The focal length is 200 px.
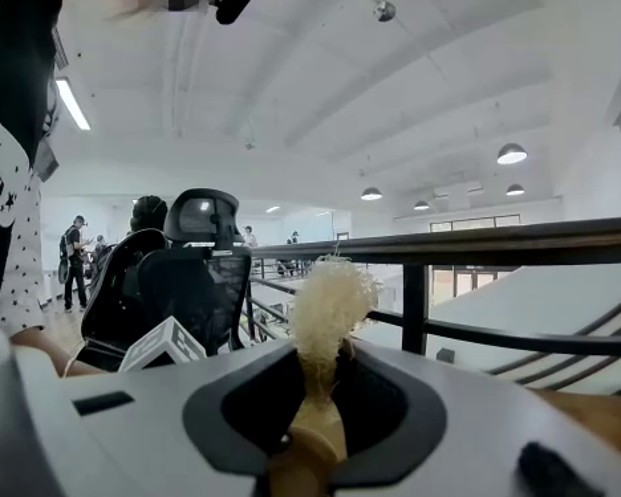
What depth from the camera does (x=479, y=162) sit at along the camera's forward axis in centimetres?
434.8

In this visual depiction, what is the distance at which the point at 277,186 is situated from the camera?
485.8 cm

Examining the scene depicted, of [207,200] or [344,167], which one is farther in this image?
[344,167]

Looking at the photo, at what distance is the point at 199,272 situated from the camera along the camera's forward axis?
0.687 m

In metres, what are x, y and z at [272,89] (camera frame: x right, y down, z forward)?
(-0.657, -2.653, 2.781)

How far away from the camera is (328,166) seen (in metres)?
5.493

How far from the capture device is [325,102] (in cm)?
337.2

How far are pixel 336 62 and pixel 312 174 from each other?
301.8 cm

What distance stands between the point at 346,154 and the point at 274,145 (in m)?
1.975

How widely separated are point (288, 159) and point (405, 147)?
3.086 meters

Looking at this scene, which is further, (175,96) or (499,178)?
(499,178)

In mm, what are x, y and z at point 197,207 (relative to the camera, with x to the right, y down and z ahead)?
(-381, -135, 617)

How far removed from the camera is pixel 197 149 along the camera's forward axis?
3.762 meters

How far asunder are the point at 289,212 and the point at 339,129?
2.727m

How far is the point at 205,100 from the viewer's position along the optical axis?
2787mm

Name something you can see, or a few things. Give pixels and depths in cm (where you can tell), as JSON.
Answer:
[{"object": "black office chair", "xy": [189, 259], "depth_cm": 60.4}, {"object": "scrub brush", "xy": [327, 308]}]

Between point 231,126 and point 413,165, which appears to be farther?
point 413,165

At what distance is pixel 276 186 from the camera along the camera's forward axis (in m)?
4.838
